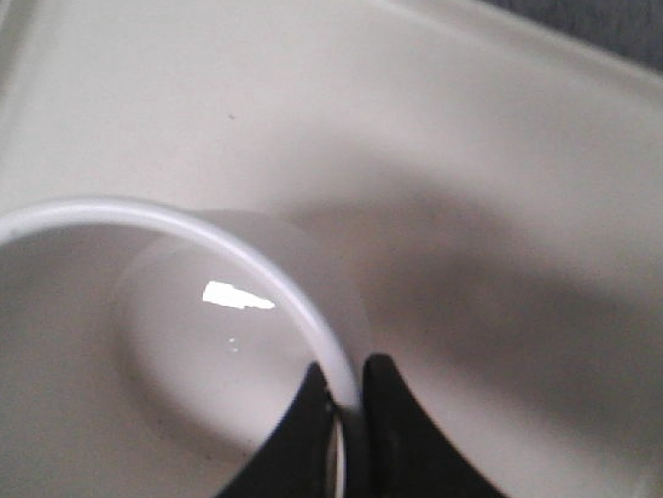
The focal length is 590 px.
The range from the camera to the point at (121, 160) is 241 mm.
Of the point at (502, 39) and the point at (187, 473), the shallower in depth is the point at (187, 473).
The picture puts the point at (301, 57) at a depth of 230 mm.
In the real scene, the point at (121, 160) and the point at (187, 473) are separated by 128 mm, point to point.
From the lens, the point at (203, 71) is about 236 mm away.
The range from the camera to the point at (569, 307) is 214 mm.
The point at (203, 71) and the point at (617, 487) are 218 mm apart.
